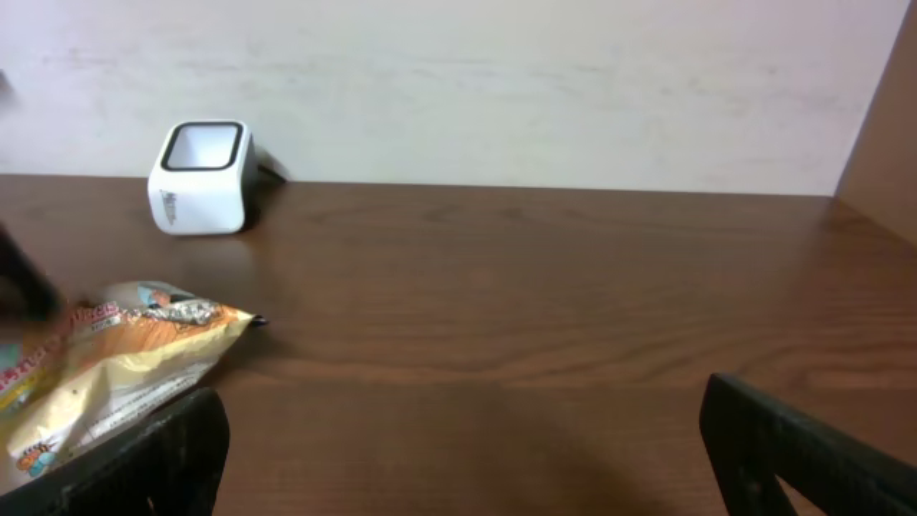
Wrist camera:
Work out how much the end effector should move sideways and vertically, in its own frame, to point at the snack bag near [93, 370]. 20.7 cm left; 9.8 cm down
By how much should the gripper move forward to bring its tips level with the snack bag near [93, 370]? 13.9 cm
